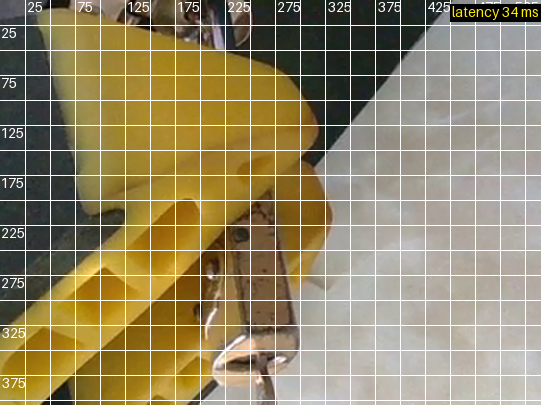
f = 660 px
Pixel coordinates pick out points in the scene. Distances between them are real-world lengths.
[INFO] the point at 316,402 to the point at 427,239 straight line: 0.053 m
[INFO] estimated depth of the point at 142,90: 0.088 m
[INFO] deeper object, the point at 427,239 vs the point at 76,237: the point at 427,239
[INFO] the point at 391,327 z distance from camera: 0.156 m
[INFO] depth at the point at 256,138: 0.092 m
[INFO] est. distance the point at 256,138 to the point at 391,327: 0.080 m
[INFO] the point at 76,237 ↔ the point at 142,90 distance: 0.023 m
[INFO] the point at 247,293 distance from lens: 0.093 m
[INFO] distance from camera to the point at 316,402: 0.171 m
